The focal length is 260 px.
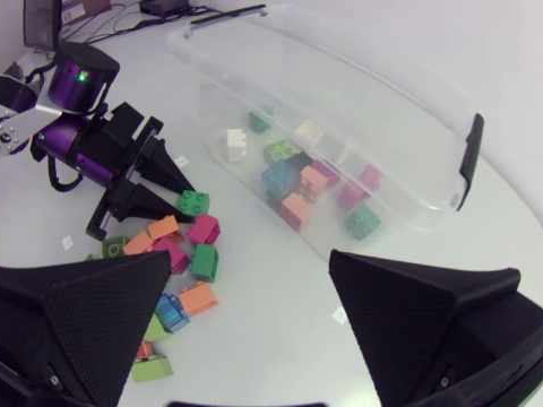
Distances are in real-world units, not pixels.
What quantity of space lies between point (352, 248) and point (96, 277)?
0.663ft

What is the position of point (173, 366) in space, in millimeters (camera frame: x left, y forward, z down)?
(94, 207, 166)

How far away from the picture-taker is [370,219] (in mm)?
174

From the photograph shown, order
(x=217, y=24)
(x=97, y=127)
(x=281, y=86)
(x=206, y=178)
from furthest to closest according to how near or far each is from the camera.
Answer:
(x=281, y=86) → (x=206, y=178) → (x=217, y=24) → (x=97, y=127)

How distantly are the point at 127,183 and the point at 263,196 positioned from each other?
15.2cm

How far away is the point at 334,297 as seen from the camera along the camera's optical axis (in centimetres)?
25.9

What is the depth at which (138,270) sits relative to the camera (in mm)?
73

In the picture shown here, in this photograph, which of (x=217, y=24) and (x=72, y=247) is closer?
(x=217, y=24)

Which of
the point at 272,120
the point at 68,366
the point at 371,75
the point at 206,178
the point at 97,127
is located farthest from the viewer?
the point at 206,178

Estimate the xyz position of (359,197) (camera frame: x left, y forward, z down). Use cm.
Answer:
(-6.0, 16.9, -0.4)

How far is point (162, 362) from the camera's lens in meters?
0.190

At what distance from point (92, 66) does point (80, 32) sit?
1068mm

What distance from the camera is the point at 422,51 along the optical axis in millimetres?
393

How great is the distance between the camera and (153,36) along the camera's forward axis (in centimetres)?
58.7

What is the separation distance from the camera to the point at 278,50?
1.012 ft

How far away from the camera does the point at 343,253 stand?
95 mm

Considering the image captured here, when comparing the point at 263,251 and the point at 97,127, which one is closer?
the point at 97,127

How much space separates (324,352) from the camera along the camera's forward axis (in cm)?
22.8

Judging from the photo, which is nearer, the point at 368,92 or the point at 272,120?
the point at 272,120

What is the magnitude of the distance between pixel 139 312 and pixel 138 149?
0.754 ft

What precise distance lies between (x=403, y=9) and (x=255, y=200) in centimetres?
48.5

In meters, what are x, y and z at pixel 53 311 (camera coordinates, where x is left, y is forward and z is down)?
(0.043, 0.035, 0.023)

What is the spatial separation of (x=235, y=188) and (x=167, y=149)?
0.124m
